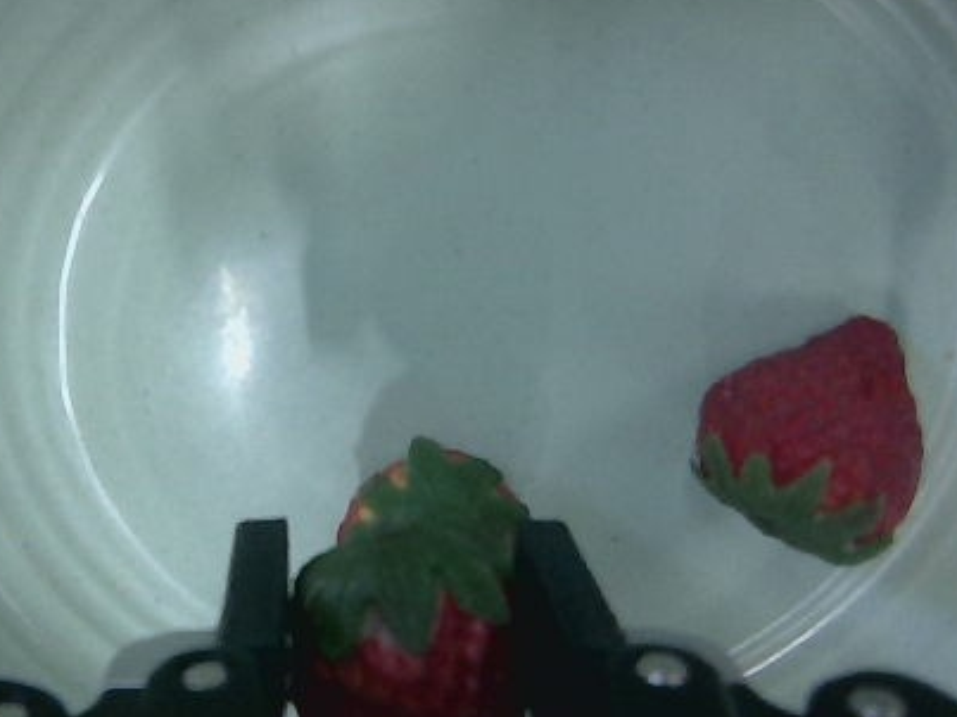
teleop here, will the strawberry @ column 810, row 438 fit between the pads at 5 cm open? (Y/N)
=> Y
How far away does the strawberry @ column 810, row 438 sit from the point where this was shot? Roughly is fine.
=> approx. 0.15 m
